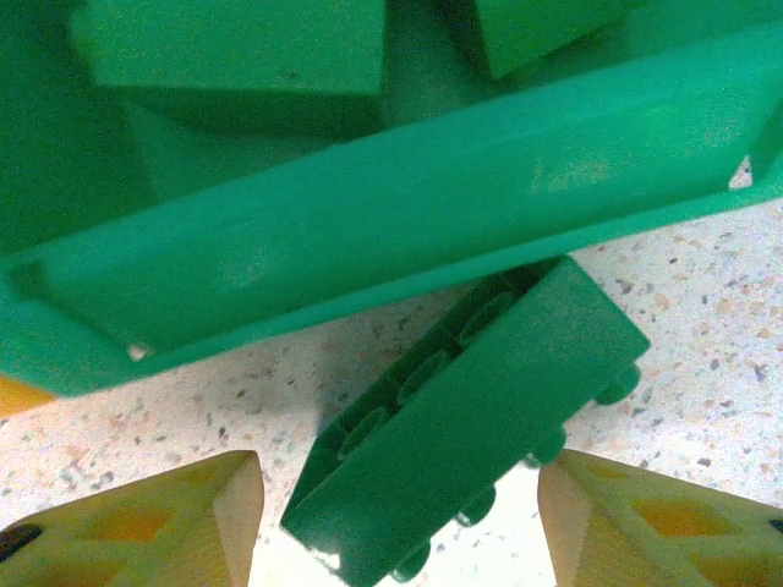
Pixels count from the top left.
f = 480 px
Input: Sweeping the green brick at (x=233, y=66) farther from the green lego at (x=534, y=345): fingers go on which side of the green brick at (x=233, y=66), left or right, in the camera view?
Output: right
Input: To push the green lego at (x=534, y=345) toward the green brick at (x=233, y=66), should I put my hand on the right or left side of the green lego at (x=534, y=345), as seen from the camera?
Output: right
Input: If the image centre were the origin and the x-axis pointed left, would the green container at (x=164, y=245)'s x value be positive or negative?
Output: positive
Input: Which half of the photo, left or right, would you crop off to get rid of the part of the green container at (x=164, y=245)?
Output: left
